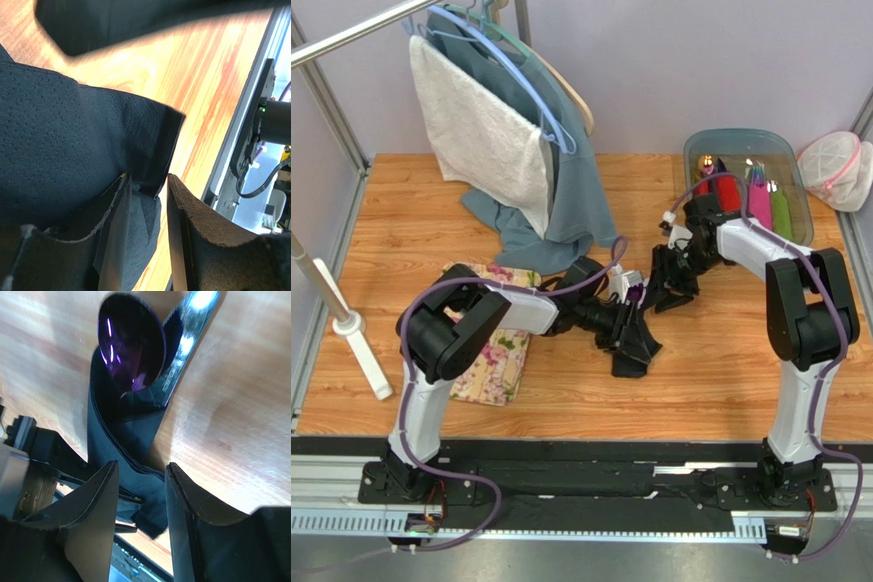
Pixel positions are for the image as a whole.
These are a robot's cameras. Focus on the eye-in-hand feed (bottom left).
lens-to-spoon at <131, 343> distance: 123 mm.
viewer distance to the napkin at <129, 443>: 192 mm.
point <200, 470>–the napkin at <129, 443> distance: 54 mm.
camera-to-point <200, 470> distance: 175 mm.
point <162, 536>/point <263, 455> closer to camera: Point <263, 455>.
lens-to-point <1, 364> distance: 254 mm.
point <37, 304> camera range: 167 mm.
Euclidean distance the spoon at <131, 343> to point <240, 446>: 79 mm.
